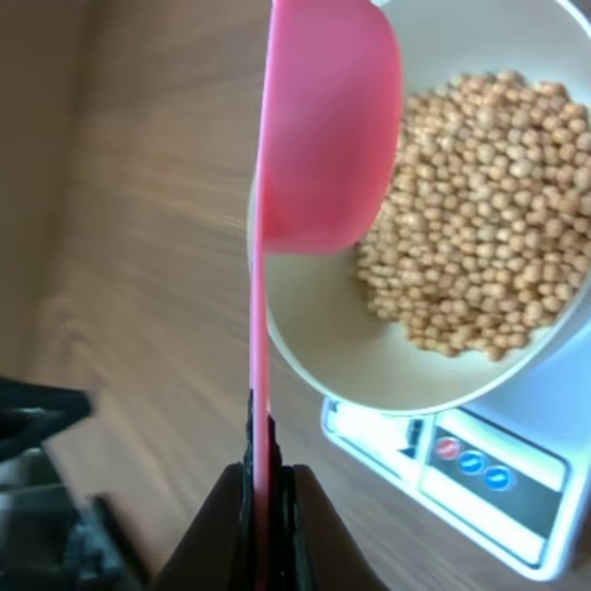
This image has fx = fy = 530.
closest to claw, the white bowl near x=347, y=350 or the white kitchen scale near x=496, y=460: white bowl
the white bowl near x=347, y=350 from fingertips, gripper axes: 3.5 cm right, then 5.8 cm down, then 14.7 cm forward
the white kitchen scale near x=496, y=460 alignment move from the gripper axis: 10.5 cm right, then 10.1 cm down
